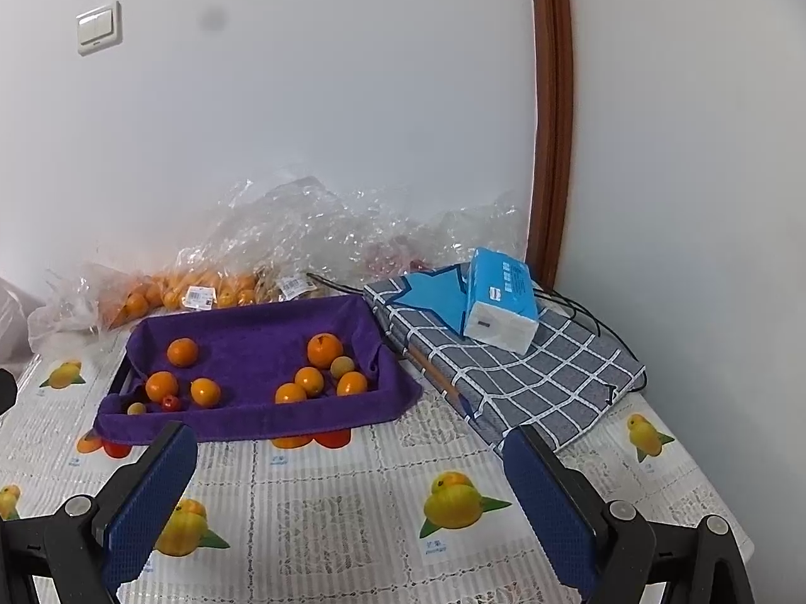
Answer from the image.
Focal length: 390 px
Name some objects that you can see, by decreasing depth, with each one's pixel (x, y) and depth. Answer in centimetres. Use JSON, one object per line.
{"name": "orange fruit", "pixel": [136, 305], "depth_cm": 58.6}
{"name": "blue star", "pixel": [442, 293], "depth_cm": 54.0}
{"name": "purple cloth-lined tray", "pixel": [250, 351], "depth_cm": 50.2}
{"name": "orange fruit", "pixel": [182, 352], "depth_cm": 46.3}
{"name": "orange fruit", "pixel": [323, 348], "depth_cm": 45.3}
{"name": "orange fruit", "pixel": [342, 365], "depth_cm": 44.0}
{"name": "blue white box", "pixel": [502, 313], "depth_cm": 43.6}
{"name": "orange fruit", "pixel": [309, 378], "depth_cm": 41.8}
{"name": "orange fruit", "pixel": [160, 384], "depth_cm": 40.8}
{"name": "orange fruit", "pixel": [352, 382], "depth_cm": 40.5}
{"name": "orange fruit", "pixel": [204, 392], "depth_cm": 40.5}
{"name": "checkered cloth", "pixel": [569, 376], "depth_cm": 40.1}
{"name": "orange fruit", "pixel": [287, 392], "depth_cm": 39.8}
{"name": "orange fruit", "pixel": [340, 438], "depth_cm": 38.1}

